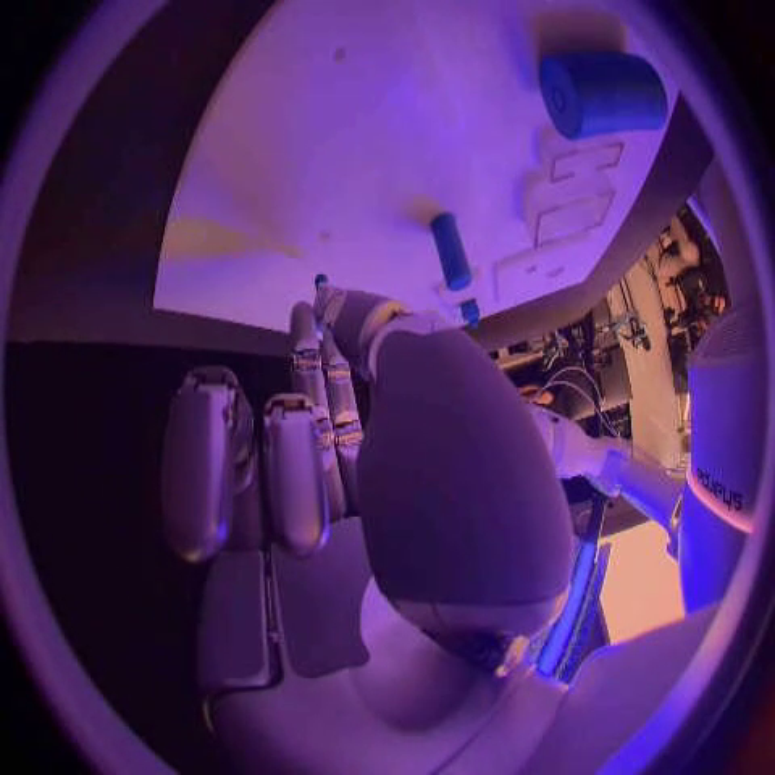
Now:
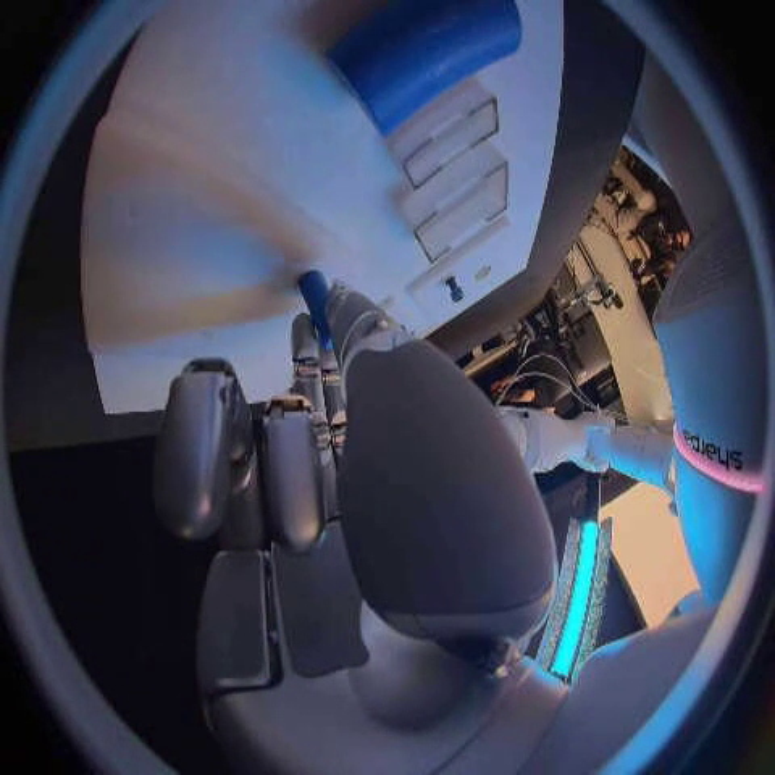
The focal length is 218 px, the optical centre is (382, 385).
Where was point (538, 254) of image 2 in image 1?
[597, 271]
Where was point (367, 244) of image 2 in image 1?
[490, 209]
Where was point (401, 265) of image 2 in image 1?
[502, 240]
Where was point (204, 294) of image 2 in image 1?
[337, 190]
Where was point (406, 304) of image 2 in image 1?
[486, 279]
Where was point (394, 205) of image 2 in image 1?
[524, 186]
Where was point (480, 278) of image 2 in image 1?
[550, 276]
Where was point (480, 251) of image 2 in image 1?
[562, 251]
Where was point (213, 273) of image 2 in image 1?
[359, 171]
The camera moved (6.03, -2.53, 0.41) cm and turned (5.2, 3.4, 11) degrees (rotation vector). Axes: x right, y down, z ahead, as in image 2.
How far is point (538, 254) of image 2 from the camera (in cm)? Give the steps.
In image 1: (597, 271)
Lens distortion: too large to triangulate
Depth by eye ≈ 26.2 cm
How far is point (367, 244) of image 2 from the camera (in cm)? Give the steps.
In image 1: (490, 209)
Lens distortion: too large to triangulate
Depth by eye ≈ 13.5 cm
